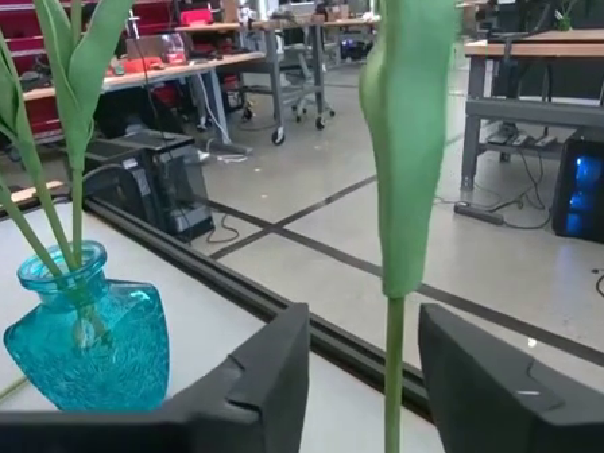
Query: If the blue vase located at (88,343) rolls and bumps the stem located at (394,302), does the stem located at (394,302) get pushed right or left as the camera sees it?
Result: right
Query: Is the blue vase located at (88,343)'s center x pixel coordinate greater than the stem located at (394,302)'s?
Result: no
